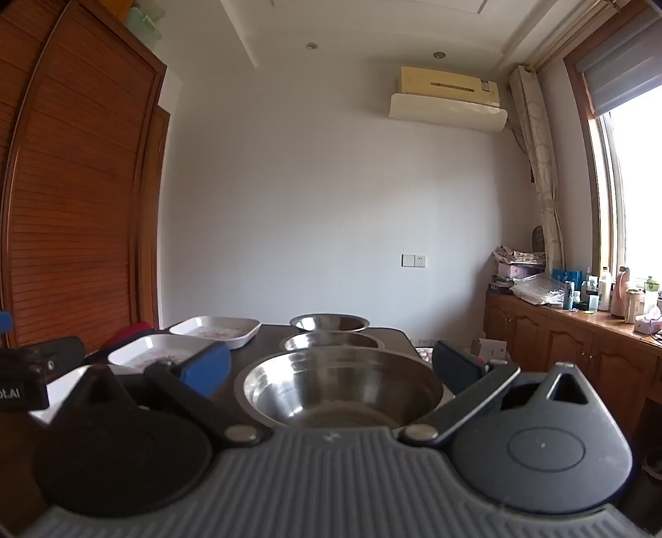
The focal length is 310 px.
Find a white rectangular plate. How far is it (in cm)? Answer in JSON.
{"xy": [224, 327], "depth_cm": 53.2}
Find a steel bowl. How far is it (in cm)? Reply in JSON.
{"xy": [346, 320], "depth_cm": 50.2}
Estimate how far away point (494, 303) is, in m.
1.78
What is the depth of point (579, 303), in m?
1.14
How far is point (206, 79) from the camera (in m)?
1.91
